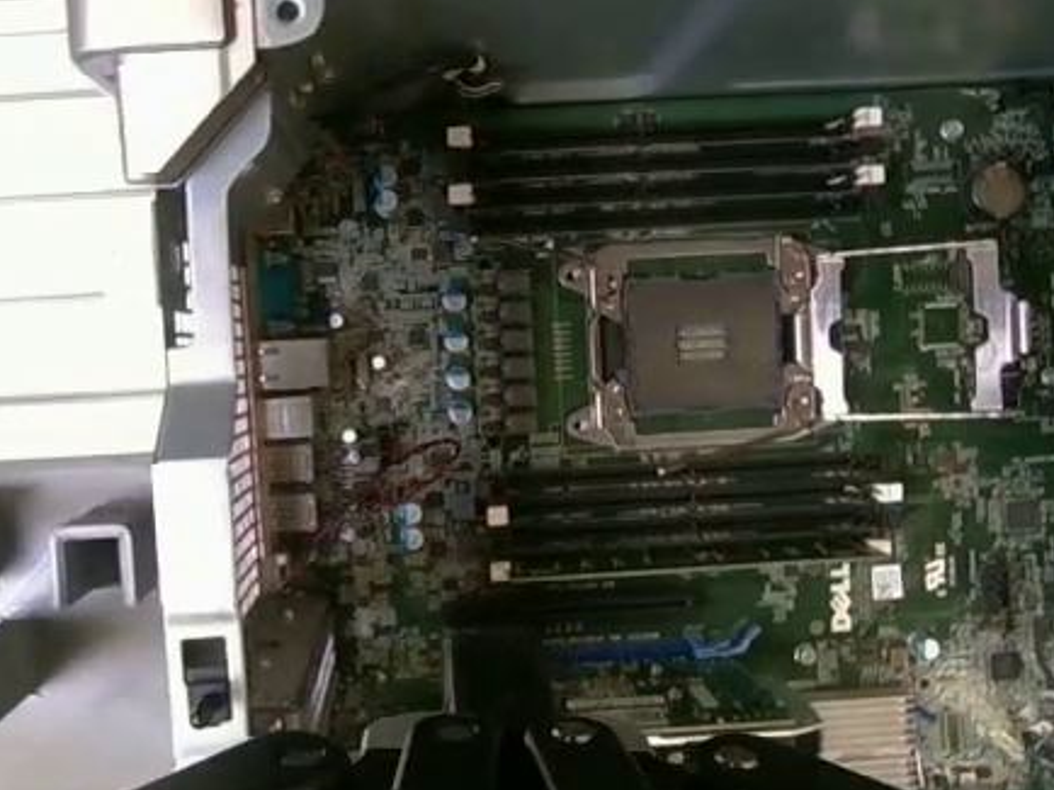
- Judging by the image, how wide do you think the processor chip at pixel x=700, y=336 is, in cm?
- 5.8 centimetres
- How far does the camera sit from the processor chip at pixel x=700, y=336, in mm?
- 356 millimetres
